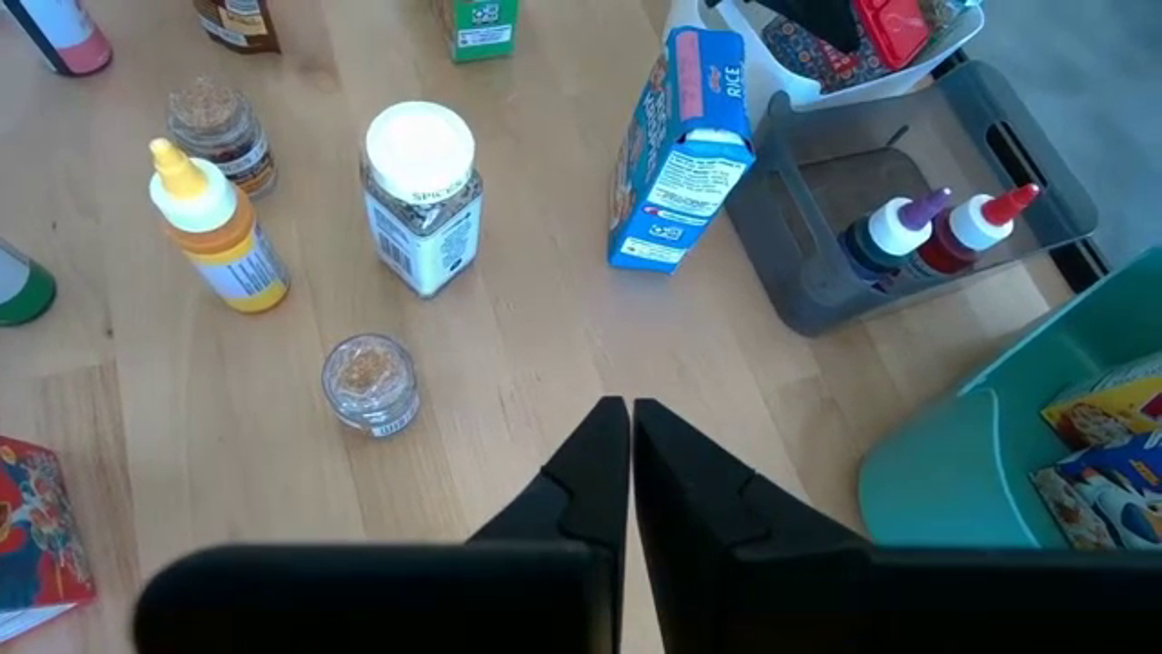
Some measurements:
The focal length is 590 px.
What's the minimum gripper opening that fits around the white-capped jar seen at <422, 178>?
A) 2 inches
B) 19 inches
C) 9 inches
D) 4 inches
A
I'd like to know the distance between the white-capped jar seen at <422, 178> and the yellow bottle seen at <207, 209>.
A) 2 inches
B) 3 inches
B
